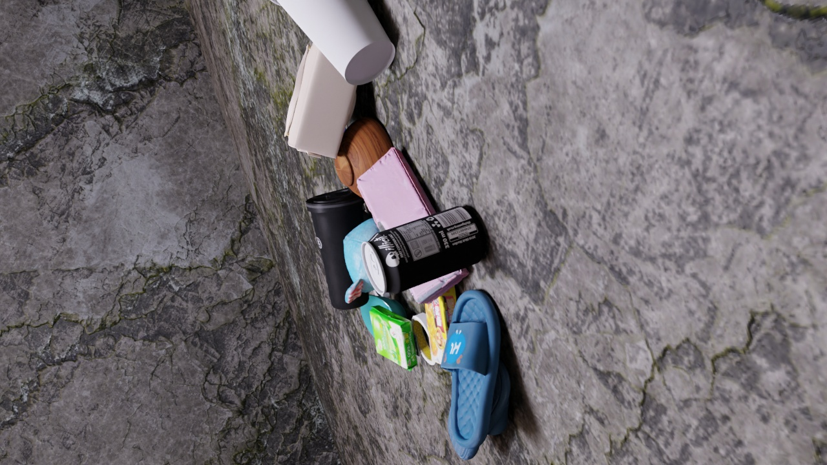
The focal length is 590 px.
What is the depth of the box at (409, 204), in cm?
88.2
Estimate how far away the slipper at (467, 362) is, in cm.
81.1
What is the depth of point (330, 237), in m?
1.046
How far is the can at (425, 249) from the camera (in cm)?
75.8
